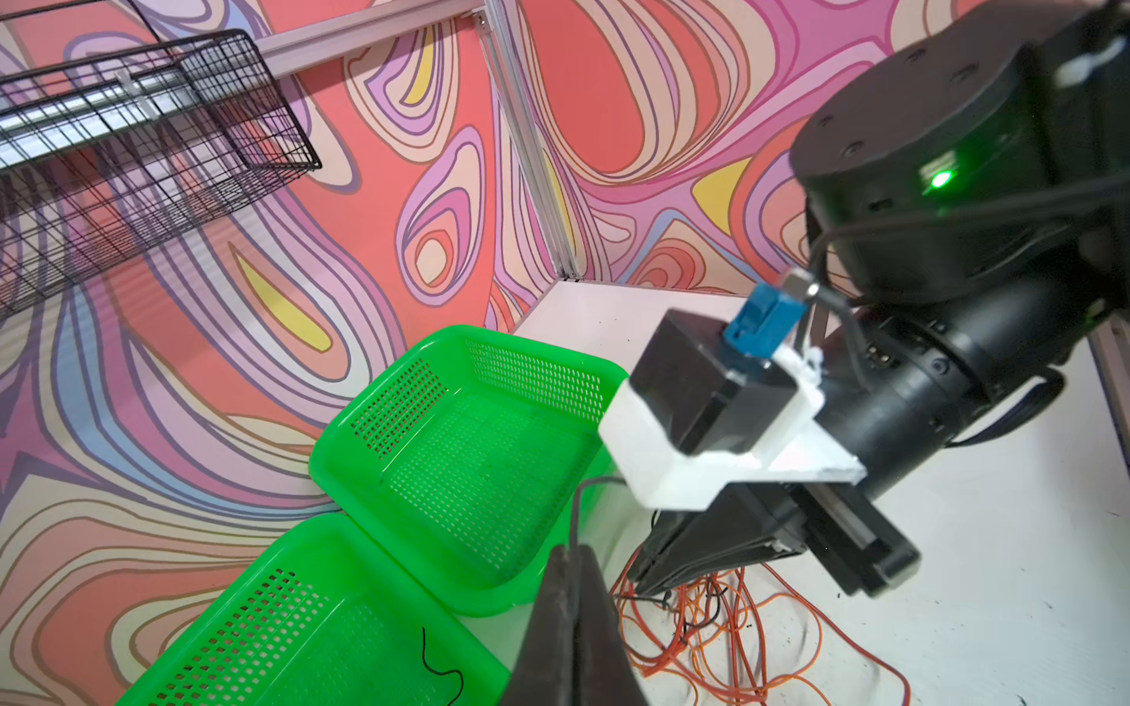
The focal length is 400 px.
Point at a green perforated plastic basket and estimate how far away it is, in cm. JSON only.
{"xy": [453, 459], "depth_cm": 54.3}
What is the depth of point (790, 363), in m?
0.109
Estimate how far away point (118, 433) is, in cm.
37.8
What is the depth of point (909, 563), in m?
0.123
